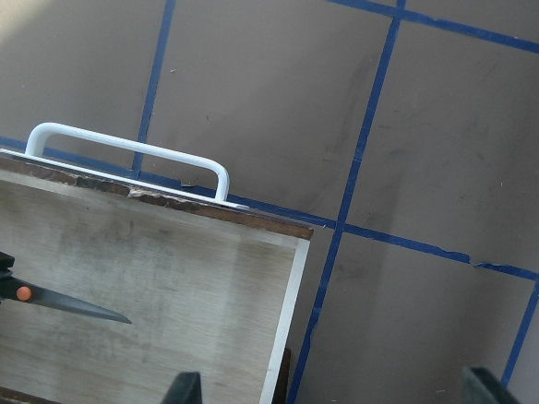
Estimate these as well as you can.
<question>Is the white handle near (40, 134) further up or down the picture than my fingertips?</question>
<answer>up</answer>
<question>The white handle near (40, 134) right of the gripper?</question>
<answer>no</answer>
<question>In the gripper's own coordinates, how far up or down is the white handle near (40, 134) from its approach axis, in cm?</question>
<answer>up 10.9 centimetres</answer>
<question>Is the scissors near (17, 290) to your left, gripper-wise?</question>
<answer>yes</answer>
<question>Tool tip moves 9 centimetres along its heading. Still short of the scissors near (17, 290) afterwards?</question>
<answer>yes</answer>
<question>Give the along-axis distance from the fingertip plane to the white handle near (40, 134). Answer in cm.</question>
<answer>about 19.3 centimetres</answer>
